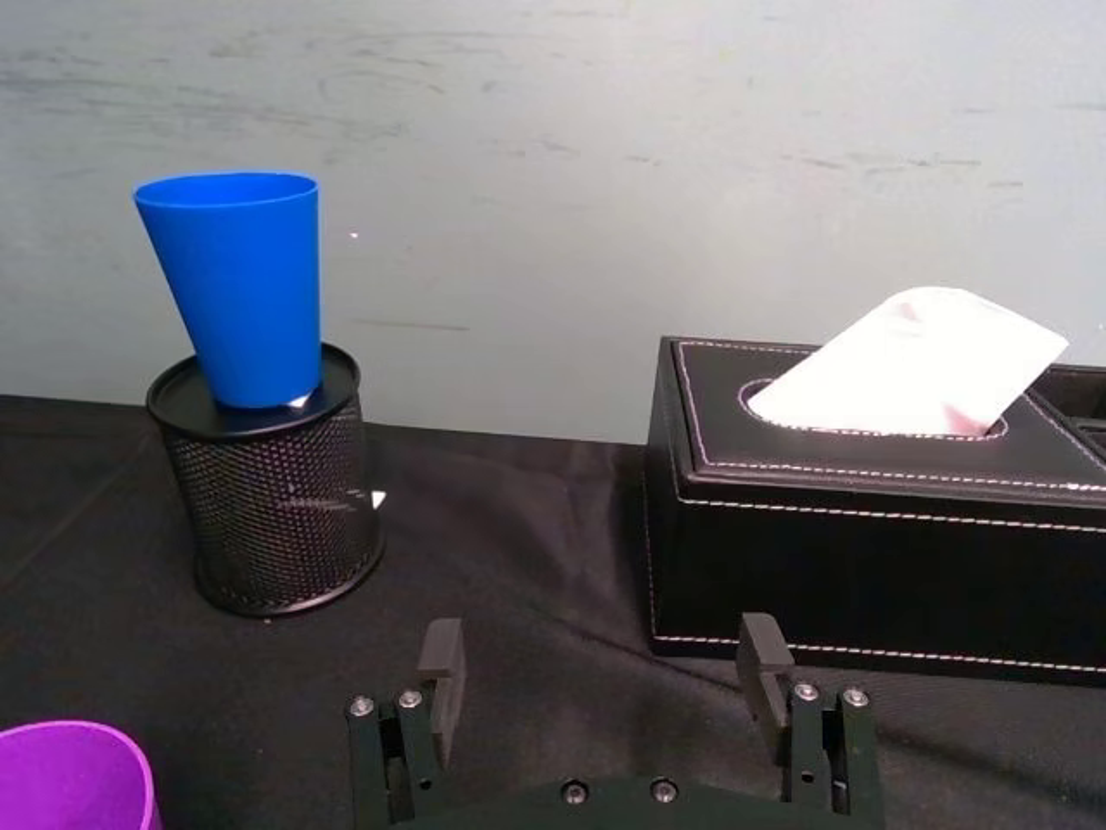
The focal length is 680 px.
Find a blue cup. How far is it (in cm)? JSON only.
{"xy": [232, 234], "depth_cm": 22.7}
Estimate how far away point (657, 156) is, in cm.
58.7
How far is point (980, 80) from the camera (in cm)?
53.2
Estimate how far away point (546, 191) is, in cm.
61.2
